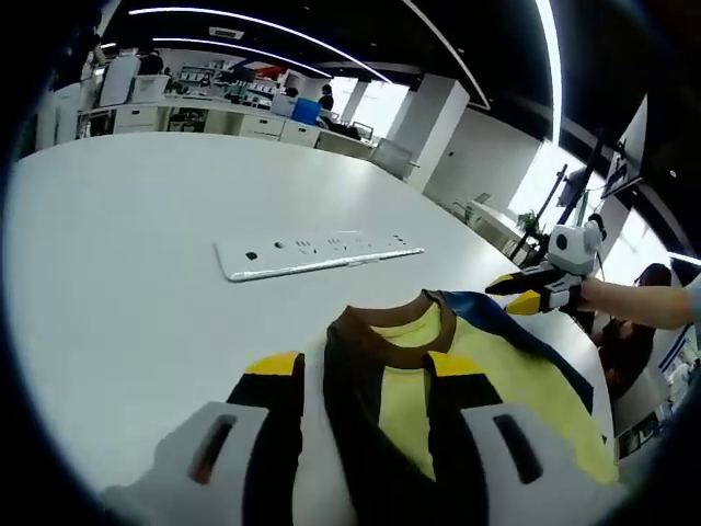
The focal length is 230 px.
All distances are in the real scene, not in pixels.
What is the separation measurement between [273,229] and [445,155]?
5.05 metres

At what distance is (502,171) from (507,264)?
4.32 metres

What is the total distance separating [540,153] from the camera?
3.17 metres

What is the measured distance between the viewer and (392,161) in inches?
100.53

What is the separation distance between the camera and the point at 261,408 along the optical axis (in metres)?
0.06

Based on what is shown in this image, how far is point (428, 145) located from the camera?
3.60m

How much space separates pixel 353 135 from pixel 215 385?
2.74 meters

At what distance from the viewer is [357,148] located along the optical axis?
254.4 cm

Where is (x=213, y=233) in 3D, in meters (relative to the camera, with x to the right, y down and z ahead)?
(-0.147, -0.022, 0.194)

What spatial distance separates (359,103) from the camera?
5.00 meters

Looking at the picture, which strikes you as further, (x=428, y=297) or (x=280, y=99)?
(x=280, y=99)

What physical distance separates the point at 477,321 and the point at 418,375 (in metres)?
0.13

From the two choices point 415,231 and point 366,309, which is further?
point 415,231

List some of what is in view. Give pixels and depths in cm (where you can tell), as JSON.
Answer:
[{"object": "black shoulder", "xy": [356, 406], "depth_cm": 11.1}, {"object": "long white power strip", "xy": [307, 254], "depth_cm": 23.1}, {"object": "brown collar", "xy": [386, 326], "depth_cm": 18.2}, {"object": "yellow garment", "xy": [524, 384], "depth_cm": 17.7}, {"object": "white table", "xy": [131, 274]}]

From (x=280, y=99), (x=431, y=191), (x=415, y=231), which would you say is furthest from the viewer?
(x=431, y=191)

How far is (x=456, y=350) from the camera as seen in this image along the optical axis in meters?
0.19

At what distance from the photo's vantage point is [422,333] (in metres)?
0.19

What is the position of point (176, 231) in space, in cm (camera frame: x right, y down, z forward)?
(-18.1, -2.4, 17.1)
